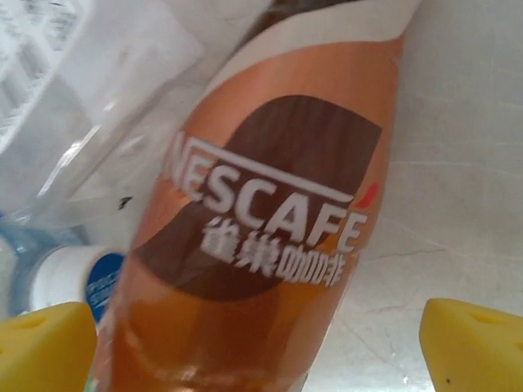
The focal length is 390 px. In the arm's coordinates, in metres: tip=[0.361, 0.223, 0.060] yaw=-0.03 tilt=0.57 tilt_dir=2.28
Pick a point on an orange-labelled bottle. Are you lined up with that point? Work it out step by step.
Orange-labelled bottle: pixel (258, 224)
Where the gripper would land: (256, 320)
Error right in the image: about 0.006 m
Error up in the image: about 0.025 m
Image right, in the arm's axes = (cos(yaw), sin(yaw)) = (cos(-0.03), sin(-0.03)) = (1.000, -0.030)
Image up, in the arm's axes = (-sin(yaw), cos(yaw)) = (0.030, 1.000)
Move = error right * image right + error up * image up = 0.006 * (1.000, -0.030) + 0.025 * (0.030, 1.000) = (0.007, 0.025) m
Target = tip + move = (0.361, 0.223) + (0.007, 0.025) = (0.368, 0.248) m
Distance to move = sqrt(0.007^2 + 0.025^2) = 0.026 m
Lined up (within 0.02 m)? 0.026 >= 0.02, so no
